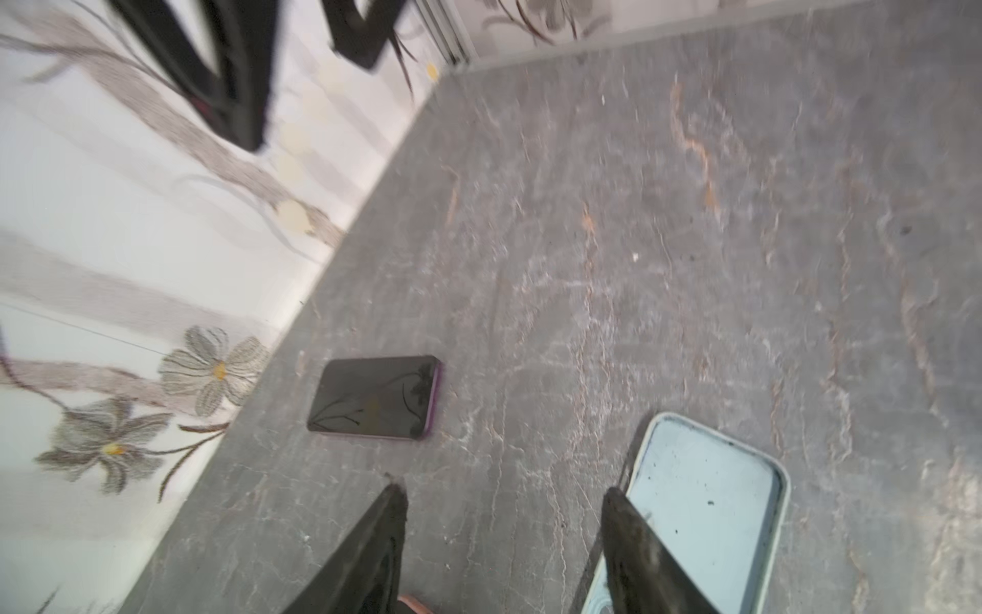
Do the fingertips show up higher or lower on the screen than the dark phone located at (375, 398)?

lower

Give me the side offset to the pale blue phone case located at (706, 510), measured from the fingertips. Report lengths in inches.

4.8 in right

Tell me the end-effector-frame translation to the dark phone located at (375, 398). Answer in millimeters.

118 mm left, 134 mm down and 193 mm forward

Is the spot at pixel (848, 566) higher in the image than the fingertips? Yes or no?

no

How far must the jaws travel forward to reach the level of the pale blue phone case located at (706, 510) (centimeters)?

approximately 6.6 cm

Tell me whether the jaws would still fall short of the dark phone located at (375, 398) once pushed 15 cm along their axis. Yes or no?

yes

